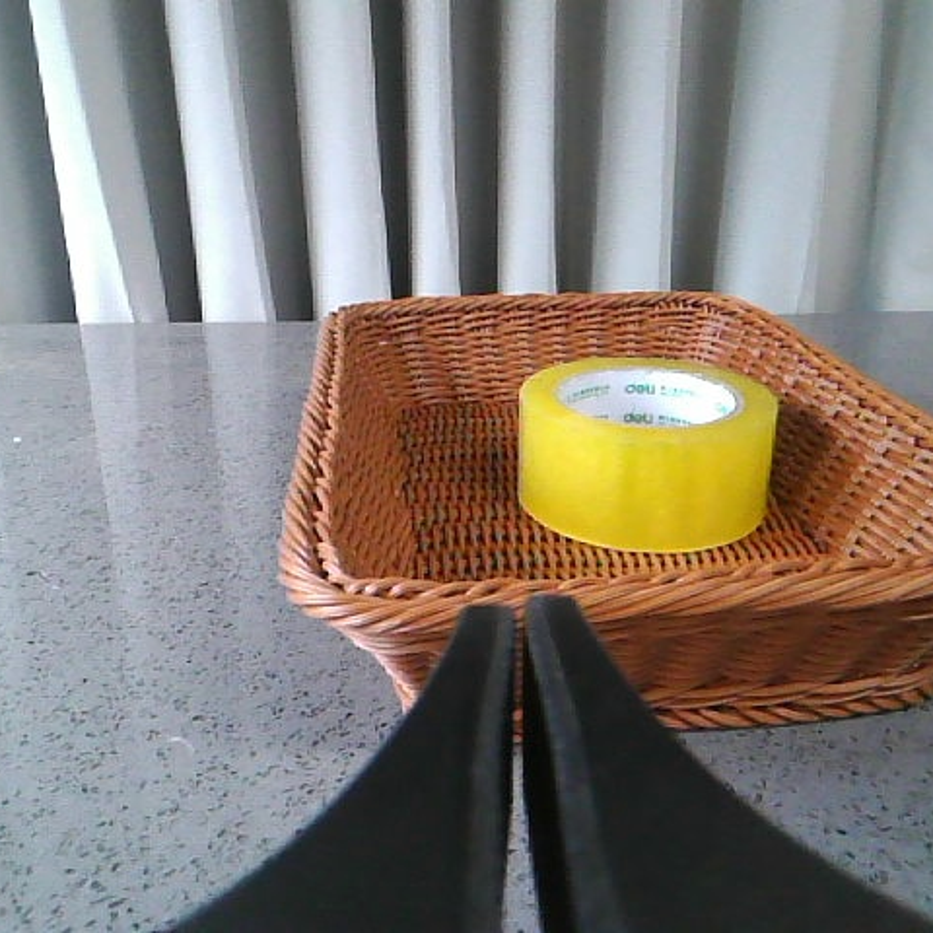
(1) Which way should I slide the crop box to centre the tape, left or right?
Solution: right
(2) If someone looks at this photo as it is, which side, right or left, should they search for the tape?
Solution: right
